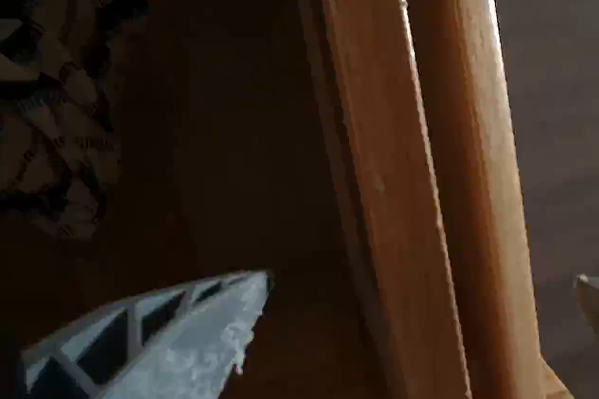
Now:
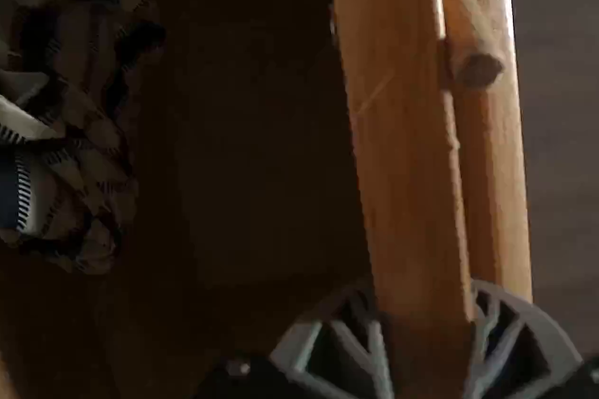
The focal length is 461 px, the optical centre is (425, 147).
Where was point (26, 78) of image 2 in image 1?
[1, 23]
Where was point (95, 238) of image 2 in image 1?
[76, 199]
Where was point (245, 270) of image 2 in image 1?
[245, 256]
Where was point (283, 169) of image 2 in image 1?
[278, 150]
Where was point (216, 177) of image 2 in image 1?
[210, 161]
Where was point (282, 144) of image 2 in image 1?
[276, 125]
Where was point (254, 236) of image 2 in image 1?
[252, 221]
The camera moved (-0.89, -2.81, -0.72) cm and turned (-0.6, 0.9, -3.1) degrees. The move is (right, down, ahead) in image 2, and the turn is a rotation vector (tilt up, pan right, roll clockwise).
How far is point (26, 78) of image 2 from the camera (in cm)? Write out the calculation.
Same point in image 1: (1, 23)
Lens distortion: too large to triangulate
Estimated depth ~ 13.9 cm
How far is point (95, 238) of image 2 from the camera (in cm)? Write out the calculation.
Same point in image 1: (76, 199)
Lens distortion: too large to triangulate
Estimated depth ~ 18.6 cm
